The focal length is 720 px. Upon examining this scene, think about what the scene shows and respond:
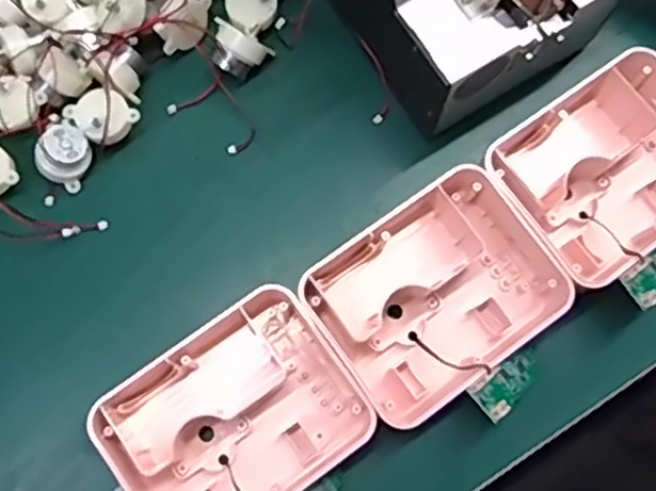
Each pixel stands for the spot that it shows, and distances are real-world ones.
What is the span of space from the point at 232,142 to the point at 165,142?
0.136 ft

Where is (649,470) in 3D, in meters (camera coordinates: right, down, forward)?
(0.223, 0.157, 0.511)

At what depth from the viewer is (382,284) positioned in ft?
1.418

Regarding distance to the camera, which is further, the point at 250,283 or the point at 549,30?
the point at 250,283

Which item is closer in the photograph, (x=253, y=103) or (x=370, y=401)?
(x=370, y=401)

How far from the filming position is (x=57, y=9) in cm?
44.7

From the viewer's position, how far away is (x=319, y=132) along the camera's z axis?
457 millimetres

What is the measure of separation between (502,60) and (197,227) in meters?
0.207

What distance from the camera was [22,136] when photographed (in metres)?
0.441

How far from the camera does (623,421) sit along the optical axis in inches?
20.25

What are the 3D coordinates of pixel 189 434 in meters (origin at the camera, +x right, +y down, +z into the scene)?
(-0.078, 0.106, 0.410)

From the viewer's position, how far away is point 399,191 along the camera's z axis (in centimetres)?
45.8

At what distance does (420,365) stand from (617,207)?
157 mm

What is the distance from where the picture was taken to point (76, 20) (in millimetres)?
442

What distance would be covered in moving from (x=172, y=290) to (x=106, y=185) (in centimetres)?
7.6

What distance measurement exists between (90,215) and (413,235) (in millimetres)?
196

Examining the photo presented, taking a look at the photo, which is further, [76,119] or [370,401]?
[76,119]

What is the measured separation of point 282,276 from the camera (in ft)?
1.510

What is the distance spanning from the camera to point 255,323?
0.426 meters

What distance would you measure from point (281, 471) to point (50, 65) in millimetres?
273

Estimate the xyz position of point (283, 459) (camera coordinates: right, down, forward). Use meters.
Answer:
(-0.025, 0.119, 0.404)
